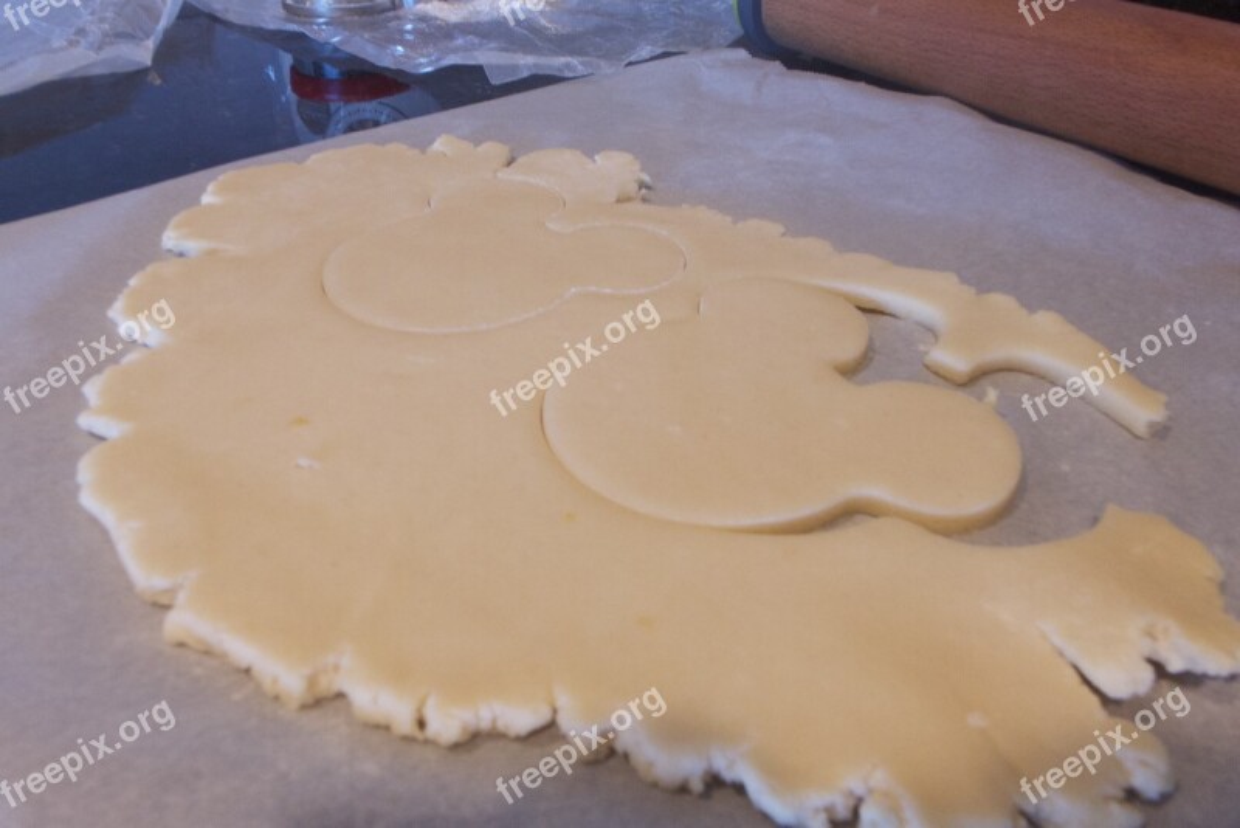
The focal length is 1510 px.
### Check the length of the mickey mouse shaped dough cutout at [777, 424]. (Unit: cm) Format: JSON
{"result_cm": 8.8}

